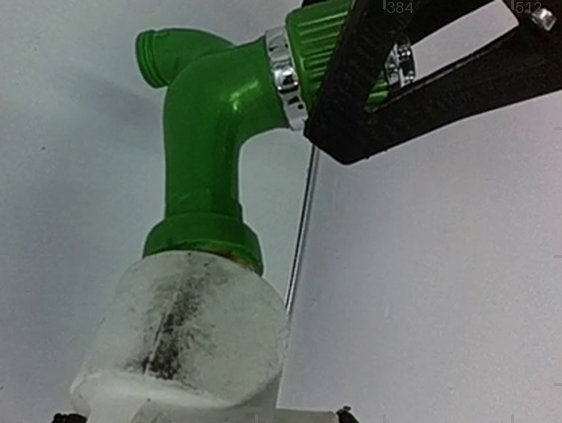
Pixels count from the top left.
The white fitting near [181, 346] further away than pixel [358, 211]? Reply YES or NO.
NO

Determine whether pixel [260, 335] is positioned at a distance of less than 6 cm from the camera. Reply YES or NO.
NO

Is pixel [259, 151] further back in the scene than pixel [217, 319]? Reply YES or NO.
YES

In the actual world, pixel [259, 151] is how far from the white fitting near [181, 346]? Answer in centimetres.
36.2 cm

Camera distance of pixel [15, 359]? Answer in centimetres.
25.2 cm

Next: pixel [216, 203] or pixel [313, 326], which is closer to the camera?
Pixel [216, 203]

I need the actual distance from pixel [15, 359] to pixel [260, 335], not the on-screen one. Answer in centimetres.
22.3 cm

